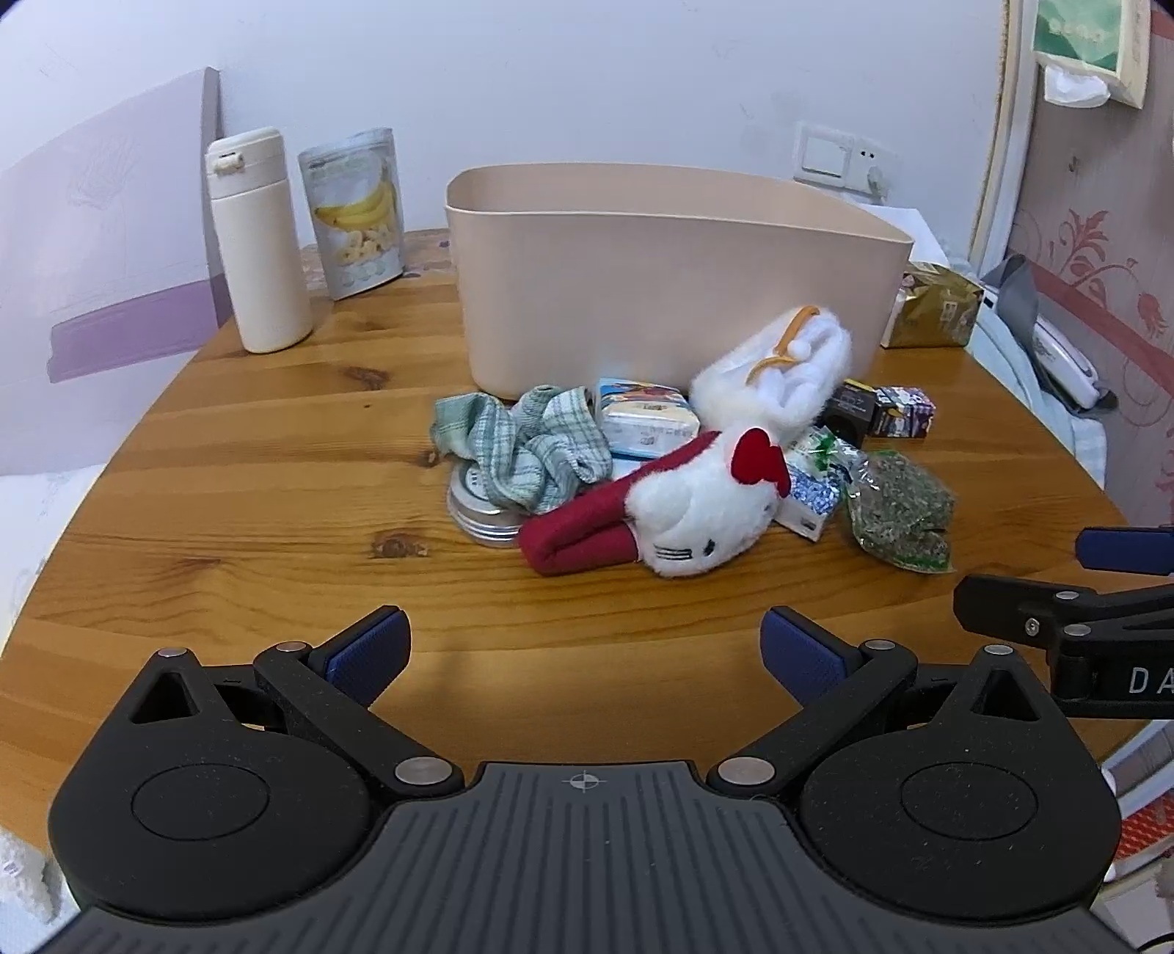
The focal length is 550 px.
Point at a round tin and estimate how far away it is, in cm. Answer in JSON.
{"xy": [478, 514], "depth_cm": 22.6}
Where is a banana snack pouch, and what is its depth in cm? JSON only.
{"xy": [356, 213], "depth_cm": 43.2}
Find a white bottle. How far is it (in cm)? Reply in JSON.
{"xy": [257, 243], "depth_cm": 32.2}
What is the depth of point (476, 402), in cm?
22.7
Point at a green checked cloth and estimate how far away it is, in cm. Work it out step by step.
Location: (522, 448)
Edge pixels: (460, 458), (607, 442)
Size in the image = √((607 − 460)² + (458 − 442)²) = 148 px
Real size ≈ 6.2 cm
Depth = focal length × real size ÷ size in the image = 550 × 6.2 ÷ 148 = 23.0 cm
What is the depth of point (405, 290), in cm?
47.0
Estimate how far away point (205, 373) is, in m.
0.36
